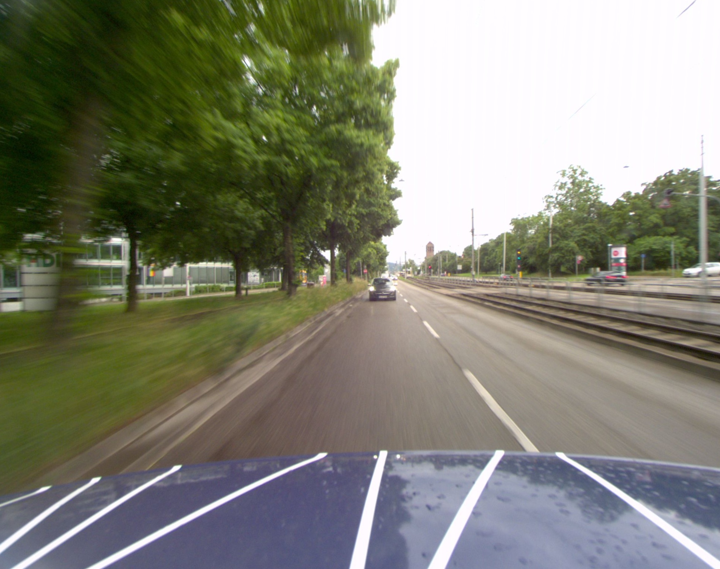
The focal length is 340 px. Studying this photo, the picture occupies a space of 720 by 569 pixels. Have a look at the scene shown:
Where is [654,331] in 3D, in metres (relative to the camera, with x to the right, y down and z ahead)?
(7.42, 1.17, 8.15)

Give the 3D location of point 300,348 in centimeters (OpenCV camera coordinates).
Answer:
(-133, 146, 805)

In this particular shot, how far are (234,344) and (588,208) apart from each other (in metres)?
63.7

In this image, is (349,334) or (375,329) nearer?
(349,334)

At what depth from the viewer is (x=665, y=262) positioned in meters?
42.0

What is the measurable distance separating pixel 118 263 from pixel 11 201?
5552 centimetres

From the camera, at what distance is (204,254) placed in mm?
18471

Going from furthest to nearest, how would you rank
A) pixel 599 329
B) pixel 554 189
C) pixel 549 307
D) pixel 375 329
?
1. pixel 554 189
2. pixel 549 307
3. pixel 375 329
4. pixel 599 329

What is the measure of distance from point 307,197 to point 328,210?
3.35 m

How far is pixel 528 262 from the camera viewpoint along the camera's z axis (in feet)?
202

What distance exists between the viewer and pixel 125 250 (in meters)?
63.1

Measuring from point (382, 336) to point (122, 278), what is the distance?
6252 centimetres

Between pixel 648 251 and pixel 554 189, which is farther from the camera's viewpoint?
pixel 554 189

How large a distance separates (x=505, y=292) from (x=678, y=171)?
163 ft

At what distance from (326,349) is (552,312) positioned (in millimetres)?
9253

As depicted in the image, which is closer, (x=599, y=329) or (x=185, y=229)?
(x=599, y=329)

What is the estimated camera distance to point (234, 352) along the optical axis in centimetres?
505

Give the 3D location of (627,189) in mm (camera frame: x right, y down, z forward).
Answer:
(40606, -14295, 49024)

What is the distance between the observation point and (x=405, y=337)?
863 centimetres

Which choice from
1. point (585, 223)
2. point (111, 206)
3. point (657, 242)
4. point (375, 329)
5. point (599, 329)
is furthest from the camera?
point (585, 223)

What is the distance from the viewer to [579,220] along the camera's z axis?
55.7 m

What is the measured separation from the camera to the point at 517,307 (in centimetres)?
1371

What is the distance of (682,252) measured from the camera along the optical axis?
40.1m
